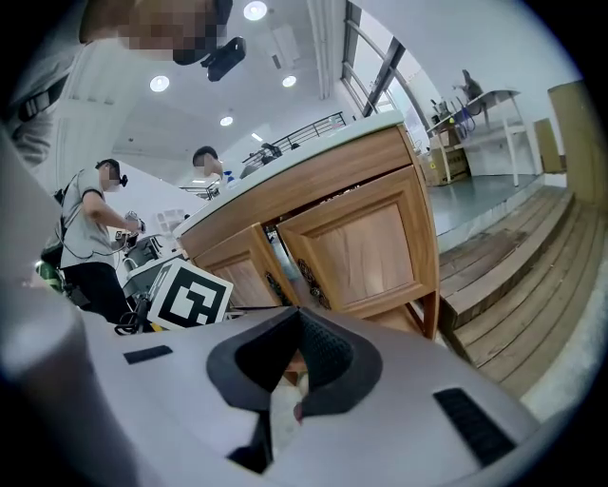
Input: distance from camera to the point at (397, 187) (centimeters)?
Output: Around 20.8 centimetres
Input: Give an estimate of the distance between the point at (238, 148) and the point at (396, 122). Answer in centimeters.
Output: Around 696.2 centimetres
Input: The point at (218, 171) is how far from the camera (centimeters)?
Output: Around 96.4 centimetres
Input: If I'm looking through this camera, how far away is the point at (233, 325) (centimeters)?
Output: Around 6.8 centimetres
